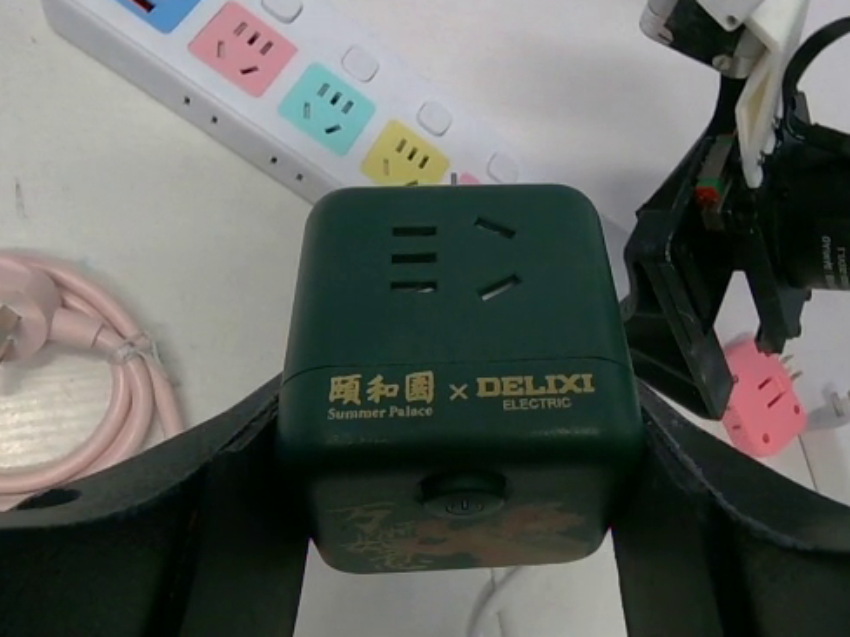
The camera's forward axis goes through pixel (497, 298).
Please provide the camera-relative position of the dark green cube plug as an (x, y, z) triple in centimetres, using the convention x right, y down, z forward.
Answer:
(-0.5, 1.9, 9.8)
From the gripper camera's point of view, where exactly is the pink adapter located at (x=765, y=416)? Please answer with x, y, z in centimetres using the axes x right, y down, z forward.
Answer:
(16.1, 7.1, 40.8)
